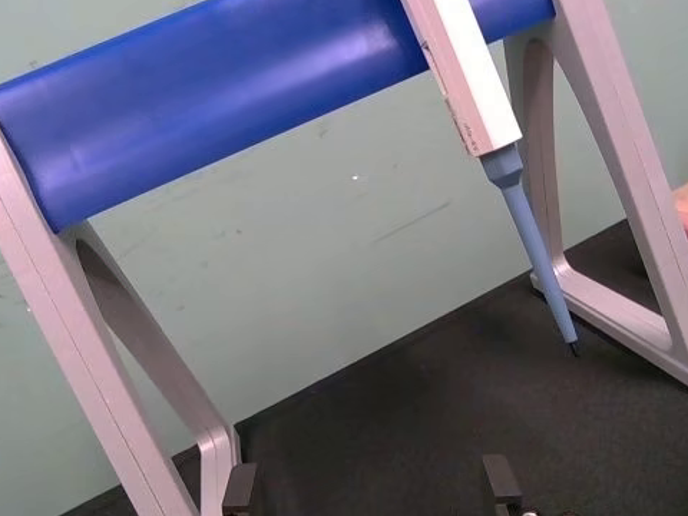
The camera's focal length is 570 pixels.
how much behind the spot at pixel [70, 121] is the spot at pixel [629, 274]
Along the optical axis, the spot at pixel [629, 274] is offset behind the spot at pixel [70, 121] by 111 millimeters.
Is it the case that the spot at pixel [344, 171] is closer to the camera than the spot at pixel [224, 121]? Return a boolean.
False
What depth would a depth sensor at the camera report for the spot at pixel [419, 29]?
From the look of it, the spot at pixel [419, 29] is 248 millimeters from the camera.
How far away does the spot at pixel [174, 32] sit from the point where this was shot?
Relative to the camera, the spot at pixel [174, 32] sits at a depth of 264 millimeters.
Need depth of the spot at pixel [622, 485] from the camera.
The photo places the spot at pixel [622, 485] at a depth of 249 millimeters.
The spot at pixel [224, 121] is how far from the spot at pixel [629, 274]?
Straight-line distance, the spot at pixel [629, 274] to the spot at pixel [224, 121]: 280 millimeters.
